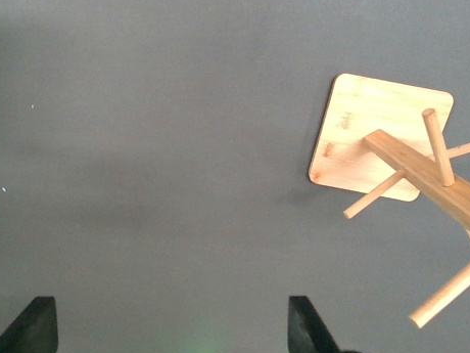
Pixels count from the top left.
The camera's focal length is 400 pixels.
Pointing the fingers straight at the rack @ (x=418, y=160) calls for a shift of 0.253 meters right and 0.041 meters up.
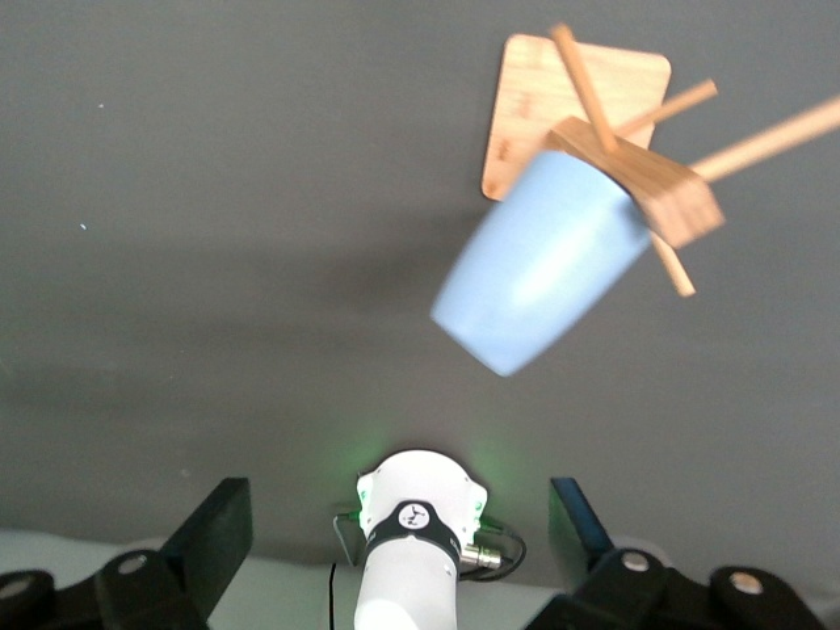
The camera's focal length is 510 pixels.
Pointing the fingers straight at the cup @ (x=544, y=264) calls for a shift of 0.069 meters right and 0.075 meters up.
